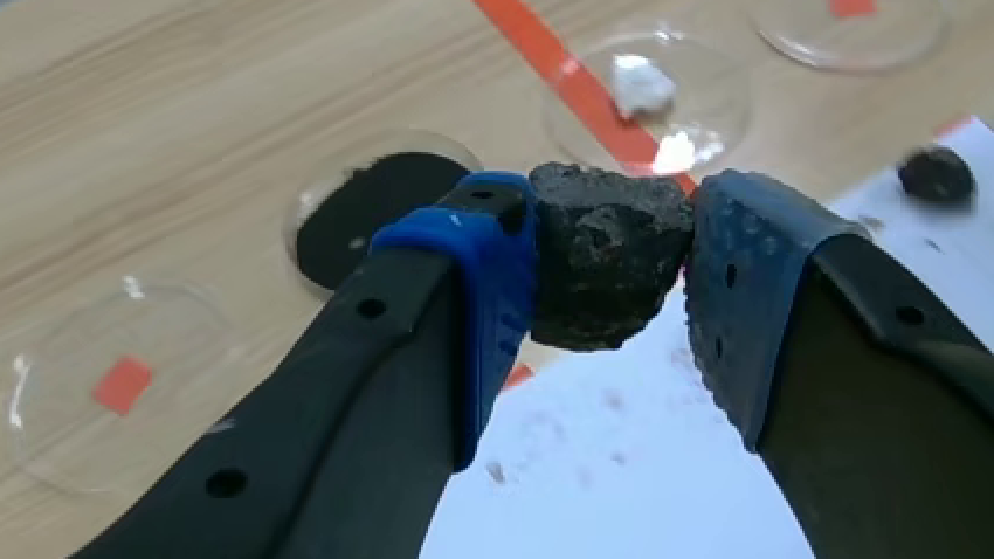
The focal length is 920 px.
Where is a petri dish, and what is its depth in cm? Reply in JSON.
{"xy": [857, 5], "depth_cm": 44.2}
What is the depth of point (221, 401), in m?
0.351
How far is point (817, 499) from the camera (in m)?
0.115
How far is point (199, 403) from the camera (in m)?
0.352
